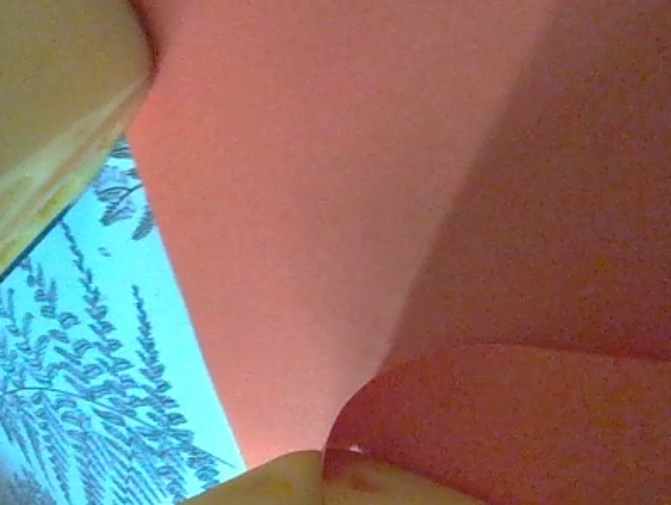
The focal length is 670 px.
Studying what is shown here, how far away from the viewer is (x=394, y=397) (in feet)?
0.273

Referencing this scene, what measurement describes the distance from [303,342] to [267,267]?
12 millimetres

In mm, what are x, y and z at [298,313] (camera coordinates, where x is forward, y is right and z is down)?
(91, -5, 8)

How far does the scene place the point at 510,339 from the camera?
2.71 inches

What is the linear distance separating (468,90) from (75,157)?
56mm

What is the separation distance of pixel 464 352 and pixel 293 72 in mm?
37

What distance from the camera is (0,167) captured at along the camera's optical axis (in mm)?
70

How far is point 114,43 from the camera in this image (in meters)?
0.085

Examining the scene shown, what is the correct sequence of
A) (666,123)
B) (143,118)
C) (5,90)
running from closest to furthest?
1. (666,123)
2. (5,90)
3. (143,118)

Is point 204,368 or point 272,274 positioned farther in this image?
point 204,368

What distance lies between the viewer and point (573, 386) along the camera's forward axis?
0.066 metres

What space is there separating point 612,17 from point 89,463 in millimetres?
170

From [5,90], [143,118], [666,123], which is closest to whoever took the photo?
[666,123]

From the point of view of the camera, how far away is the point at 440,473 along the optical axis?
3.22 inches

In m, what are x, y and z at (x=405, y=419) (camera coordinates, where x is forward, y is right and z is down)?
(0.083, 0.009, 0.021)

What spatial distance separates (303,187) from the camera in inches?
3.21

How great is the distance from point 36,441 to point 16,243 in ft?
0.418

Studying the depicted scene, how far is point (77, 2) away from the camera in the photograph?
0.268 feet

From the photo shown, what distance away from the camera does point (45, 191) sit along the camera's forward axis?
0.295ft

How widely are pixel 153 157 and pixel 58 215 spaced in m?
0.023

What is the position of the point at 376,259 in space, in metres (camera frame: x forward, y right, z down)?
(0.078, 0.005, 0.001)

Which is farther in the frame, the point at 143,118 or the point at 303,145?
the point at 143,118

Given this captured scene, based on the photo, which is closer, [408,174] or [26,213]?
[408,174]
